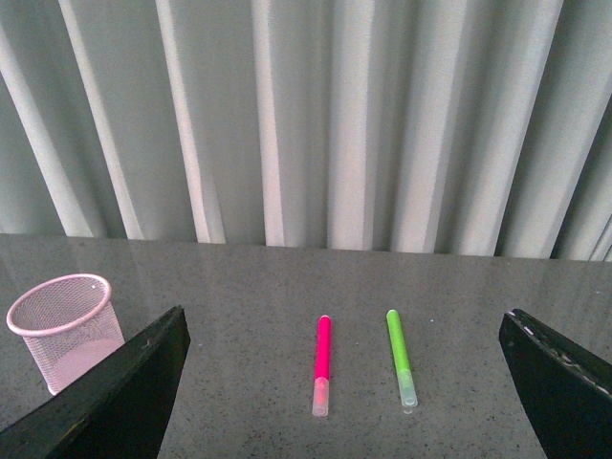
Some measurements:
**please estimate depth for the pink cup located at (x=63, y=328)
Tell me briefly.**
About 32.3 cm from the camera.

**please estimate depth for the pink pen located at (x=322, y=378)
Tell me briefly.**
About 40.6 cm from the camera.

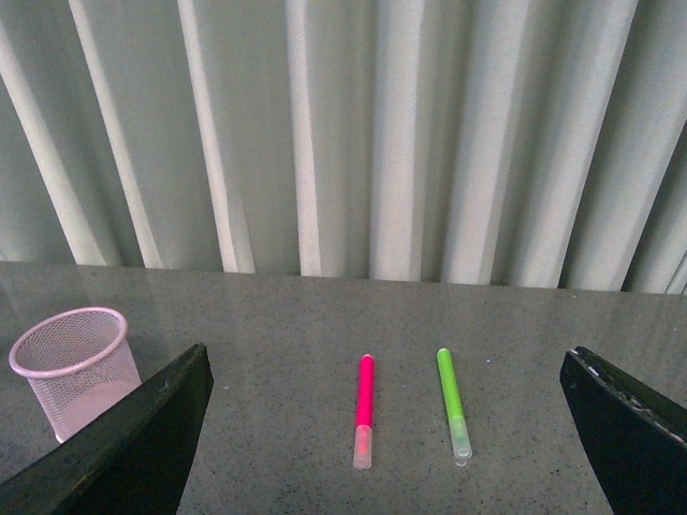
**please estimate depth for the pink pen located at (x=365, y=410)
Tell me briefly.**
About 41.9 cm from the camera.

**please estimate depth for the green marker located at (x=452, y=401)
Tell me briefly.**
About 42.6 cm from the camera.

